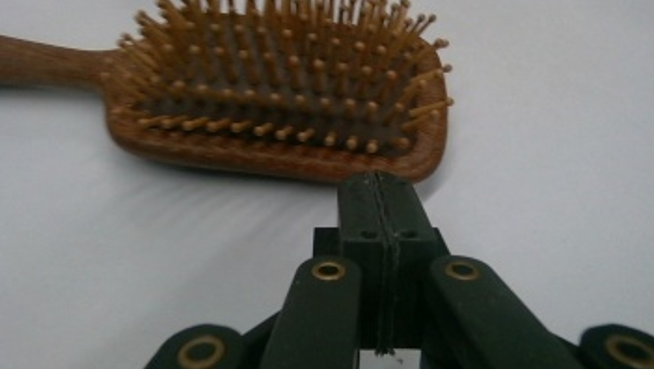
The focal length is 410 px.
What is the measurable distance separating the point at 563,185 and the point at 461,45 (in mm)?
90

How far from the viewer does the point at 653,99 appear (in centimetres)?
18.5

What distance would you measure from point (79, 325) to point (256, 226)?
0.06 meters

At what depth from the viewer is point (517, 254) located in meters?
0.14

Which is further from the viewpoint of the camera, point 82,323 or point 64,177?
point 64,177

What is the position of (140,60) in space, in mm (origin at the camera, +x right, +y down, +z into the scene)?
(-70, -47, 152)

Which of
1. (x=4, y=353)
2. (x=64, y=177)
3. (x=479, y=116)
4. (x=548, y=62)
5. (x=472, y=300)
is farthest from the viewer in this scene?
(x=548, y=62)

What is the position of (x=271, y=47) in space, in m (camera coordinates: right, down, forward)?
(-0.020, -0.050, 0.147)

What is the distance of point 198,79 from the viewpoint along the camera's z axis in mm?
141

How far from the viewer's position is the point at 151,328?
4.85 inches

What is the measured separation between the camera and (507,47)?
20.6cm

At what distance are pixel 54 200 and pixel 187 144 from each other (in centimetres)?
5.4

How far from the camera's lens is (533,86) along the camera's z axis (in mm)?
189

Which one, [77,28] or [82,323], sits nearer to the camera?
[82,323]

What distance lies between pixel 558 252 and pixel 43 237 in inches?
7.04

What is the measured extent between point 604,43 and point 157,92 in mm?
221

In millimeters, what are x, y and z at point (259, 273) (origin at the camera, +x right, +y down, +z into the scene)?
(-22, 29, 134)

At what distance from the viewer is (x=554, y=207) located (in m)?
0.15

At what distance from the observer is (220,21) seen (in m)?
0.15

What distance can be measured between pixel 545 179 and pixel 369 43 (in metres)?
0.09

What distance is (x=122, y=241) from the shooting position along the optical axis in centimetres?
14.0

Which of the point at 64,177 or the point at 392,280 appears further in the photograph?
the point at 64,177

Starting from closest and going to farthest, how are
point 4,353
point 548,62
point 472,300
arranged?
1. point 472,300
2. point 4,353
3. point 548,62
